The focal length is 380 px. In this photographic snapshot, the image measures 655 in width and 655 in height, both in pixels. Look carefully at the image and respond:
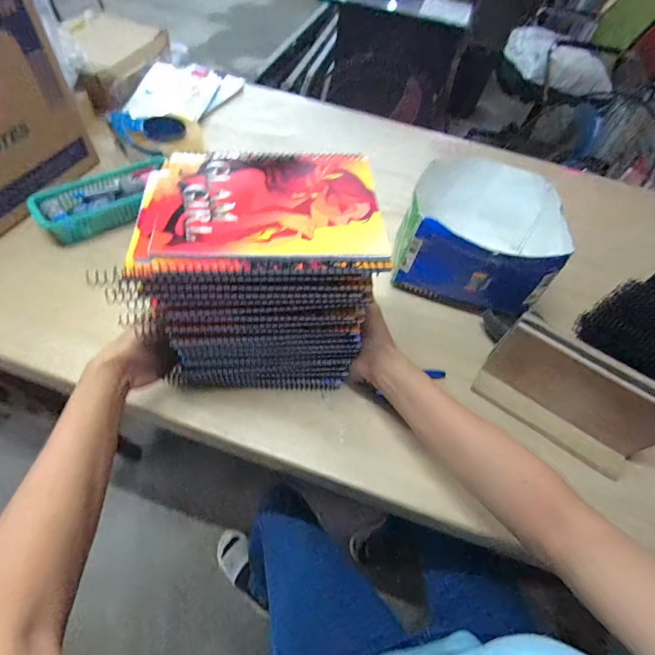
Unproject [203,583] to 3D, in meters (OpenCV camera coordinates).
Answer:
(-0.369, 0.761, 1.124)

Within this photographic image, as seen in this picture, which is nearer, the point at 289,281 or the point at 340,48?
the point at 289,281

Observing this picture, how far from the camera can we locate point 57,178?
66.7 centimetres

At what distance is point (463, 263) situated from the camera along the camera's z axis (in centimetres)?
51.4

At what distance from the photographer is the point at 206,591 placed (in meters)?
1.11

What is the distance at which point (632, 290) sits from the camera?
587 millimetres

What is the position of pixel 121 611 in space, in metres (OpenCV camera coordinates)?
(-0.576, 0.793, 1.054)

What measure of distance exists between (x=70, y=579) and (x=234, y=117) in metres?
0.91

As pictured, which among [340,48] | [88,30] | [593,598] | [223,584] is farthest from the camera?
[340,48]

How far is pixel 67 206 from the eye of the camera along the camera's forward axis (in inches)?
24.67

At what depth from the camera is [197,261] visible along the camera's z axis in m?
0.30

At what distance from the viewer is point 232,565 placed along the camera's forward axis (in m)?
1.13

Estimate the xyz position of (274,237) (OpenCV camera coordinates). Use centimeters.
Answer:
(-4.5, -7.7, 32.0)

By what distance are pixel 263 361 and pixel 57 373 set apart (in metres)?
0.29

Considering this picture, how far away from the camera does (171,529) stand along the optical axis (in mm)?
1189

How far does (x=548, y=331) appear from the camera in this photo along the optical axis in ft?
1.50

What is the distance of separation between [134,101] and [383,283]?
2.414ft

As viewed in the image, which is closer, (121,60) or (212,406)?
(212,406)

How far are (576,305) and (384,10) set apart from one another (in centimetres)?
234.6

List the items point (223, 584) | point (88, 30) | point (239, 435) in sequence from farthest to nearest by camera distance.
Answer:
point (223, 584), point (88, 30), point (239, 435)

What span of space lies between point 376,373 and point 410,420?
0.06 m

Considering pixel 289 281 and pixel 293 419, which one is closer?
pixel 289 281

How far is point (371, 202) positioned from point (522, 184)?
0.40 m
